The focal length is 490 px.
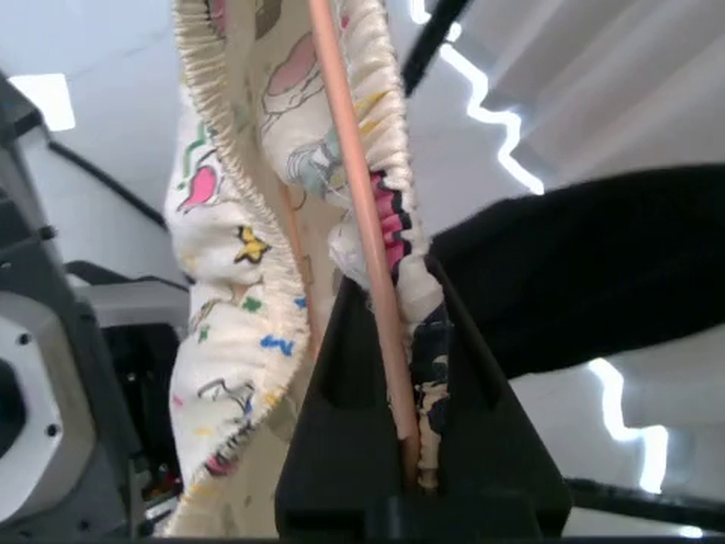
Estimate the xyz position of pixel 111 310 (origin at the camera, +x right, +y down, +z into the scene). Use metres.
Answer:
(-0.433, 0.066, 0.827)

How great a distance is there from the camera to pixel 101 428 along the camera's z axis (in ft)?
1.06

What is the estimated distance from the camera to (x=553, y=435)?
124.8 cm

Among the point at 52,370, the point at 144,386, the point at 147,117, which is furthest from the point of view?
the point at 147,117

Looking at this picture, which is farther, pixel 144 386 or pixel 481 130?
pixel 481 130

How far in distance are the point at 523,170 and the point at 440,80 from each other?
1.233 feet

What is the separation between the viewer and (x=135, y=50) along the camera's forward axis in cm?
123.9

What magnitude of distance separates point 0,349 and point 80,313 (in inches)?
2.73

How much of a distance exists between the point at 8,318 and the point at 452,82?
145.7 cm

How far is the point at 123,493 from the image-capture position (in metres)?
0.32

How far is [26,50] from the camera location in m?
1.16

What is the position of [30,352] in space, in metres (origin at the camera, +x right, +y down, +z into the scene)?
(-0.216, 0.053, 0.310)

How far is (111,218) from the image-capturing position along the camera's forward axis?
1.12 m

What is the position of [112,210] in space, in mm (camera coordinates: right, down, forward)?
(-585, -144, 1123)

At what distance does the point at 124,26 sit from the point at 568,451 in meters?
1.59

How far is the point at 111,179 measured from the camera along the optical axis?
1.14 meters

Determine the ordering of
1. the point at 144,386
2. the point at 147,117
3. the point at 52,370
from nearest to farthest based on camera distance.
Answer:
the point at 52,370
the point at 144,386
the point at 147,117

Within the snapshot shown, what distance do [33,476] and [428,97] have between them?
1424mm

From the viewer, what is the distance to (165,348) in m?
0.85

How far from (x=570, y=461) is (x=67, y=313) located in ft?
4.07

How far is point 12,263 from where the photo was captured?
1.107 ft

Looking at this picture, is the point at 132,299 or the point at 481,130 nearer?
the point at 132,299

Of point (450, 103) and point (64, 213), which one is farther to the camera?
point (450, 103)
